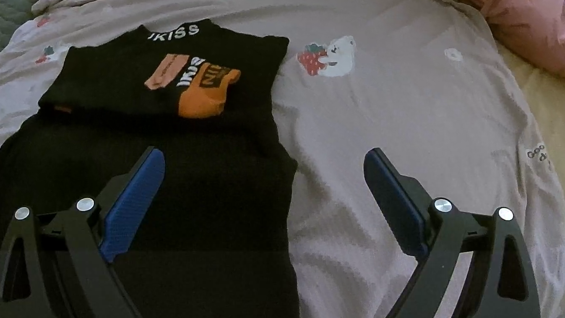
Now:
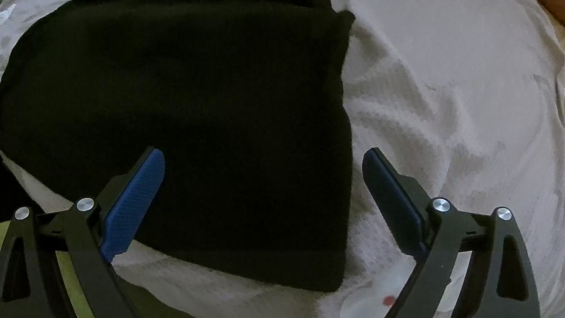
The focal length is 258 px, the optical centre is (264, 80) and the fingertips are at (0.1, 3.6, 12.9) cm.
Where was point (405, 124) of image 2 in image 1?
[347, 261]
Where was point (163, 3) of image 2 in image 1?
[117, 141]
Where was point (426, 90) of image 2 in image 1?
[370, 220]
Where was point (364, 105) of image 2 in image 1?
[309, 245]
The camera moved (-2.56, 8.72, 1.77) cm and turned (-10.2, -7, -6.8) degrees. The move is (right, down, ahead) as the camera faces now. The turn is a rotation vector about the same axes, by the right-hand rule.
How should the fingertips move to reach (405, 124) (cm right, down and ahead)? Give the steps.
Same point in image 1: (347, 261)
Lens distortion: too large to triangulate
Estimated depth ≈ 14.9 cm
Right of the camera ≈ 9.2 cm
Down from the camera ≈ 2.9 cm
Offset = (right, down, depth) - fingertips = (9.2, 2.9, 14.9) - (0.1, 3.6, 12.9) = (9.1, -0.7, 2.0) cm
If I closed now, would that point be between the fingertips? no
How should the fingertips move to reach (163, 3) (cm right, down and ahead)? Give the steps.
Same point in image 1: (117, 141)
Lens distortion: too large to triangulate
Estimated depth ≈ 25.6 cm
Right of the camera ≈ -11.0 cm
Down from the camera ≈ -8.3 cm
Offset = (right, down, depth) - fingertips = (-11.0, -8.3, 25.6) - (0.1, 3.6, 12.9) = (-11.1, -11.9, 12.7) cm
If I closed now, would that point be between the fingertips? no
